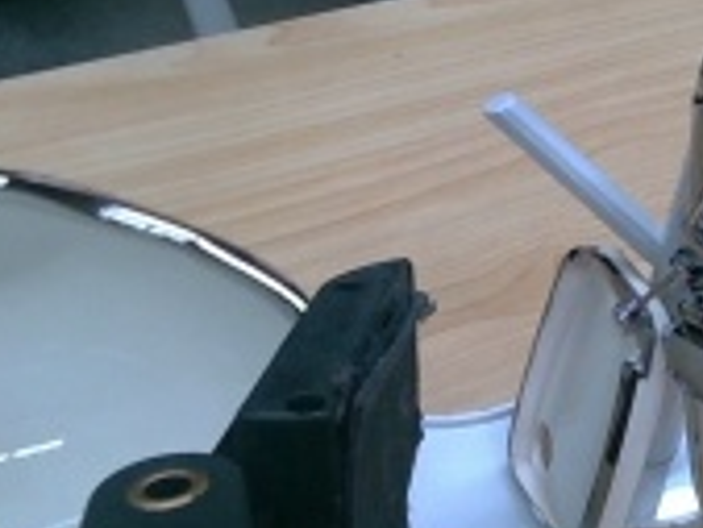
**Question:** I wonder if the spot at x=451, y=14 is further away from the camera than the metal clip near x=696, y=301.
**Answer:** yes

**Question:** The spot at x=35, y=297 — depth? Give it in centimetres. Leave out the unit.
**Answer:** 19.7

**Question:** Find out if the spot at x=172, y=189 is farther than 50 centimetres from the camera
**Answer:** no

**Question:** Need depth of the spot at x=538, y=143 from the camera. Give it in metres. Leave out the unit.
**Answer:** 0.179

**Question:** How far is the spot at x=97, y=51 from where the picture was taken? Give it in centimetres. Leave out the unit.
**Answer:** 152.6

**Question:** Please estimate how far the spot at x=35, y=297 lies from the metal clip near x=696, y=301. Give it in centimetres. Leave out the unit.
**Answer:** 13.3

